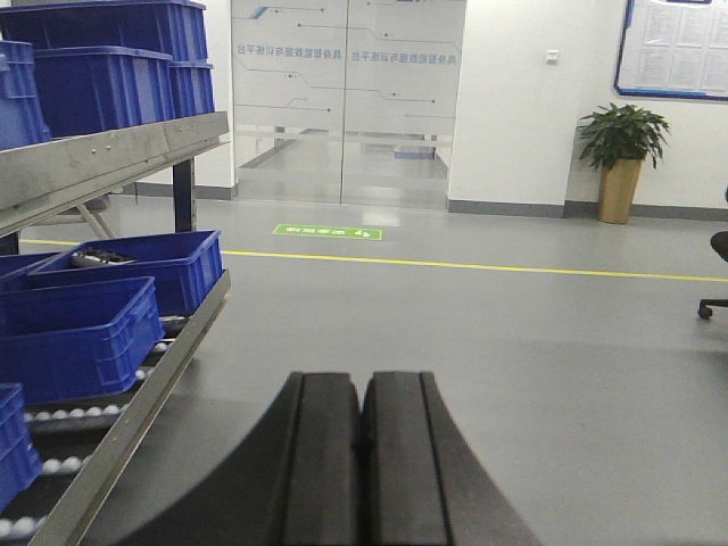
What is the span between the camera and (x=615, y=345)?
2346mm

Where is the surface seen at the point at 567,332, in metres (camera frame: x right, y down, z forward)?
(0.922, 0.367, 2.443)

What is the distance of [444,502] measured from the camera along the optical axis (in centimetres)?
8.2

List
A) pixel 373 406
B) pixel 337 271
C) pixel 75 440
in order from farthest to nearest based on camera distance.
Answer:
pixel 337 271 → pixel 75 440 → pixel 373 406

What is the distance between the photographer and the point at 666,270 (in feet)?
11.074

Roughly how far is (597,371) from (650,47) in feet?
11.366

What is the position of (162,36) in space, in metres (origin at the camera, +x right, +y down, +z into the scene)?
(-0.487, -0.538, 1.441)

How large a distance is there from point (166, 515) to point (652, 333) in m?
2.766

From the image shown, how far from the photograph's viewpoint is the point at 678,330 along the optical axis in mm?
2517

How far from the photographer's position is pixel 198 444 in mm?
1591

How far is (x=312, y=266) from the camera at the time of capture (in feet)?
10.326

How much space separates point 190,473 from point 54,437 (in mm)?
485

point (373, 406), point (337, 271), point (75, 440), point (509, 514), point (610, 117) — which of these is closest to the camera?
point (509, 514)

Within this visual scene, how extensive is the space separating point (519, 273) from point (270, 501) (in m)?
3.260

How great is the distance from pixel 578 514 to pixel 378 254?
2178 mm

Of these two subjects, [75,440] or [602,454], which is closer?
[75,440]

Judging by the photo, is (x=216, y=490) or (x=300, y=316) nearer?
(x=216, y=490)

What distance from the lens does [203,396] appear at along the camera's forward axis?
183.1 centimetres

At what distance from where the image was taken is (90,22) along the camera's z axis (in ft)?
4.706

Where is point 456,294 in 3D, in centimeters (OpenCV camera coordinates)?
(52.2, 23.3, 284.3)

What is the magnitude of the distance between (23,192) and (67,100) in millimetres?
358

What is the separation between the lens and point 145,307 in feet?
4.429
